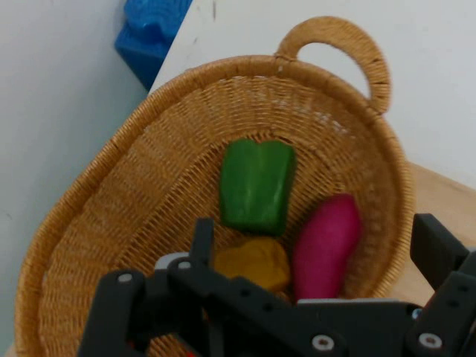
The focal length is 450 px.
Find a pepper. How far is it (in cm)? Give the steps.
Position in the image: (256, 184)
Opposite edges: (248, 233), (261, 142)
Span in pixels = √((261 - 248)² + (233 - 142)²) = 92 px
Real span ≈ 8.0 cm
Depth = focal length · real span / span in pixels = 450 · 8.0 / 92 = 39.1 cm
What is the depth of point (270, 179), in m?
0.376
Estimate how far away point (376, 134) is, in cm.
37.8
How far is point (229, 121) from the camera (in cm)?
46.0
